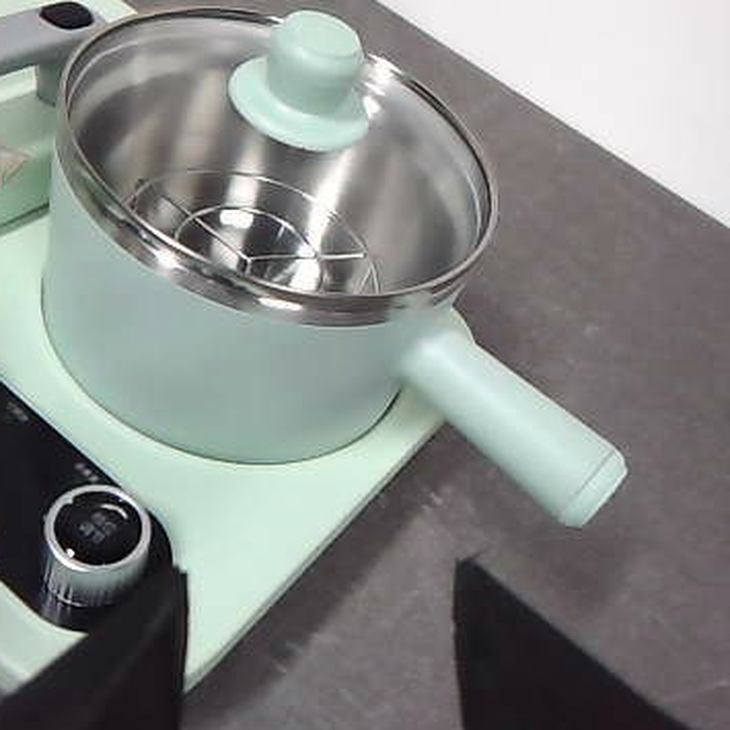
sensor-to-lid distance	30.4 cm
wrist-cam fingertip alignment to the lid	0.5 cm to the left and 4.2 cm up
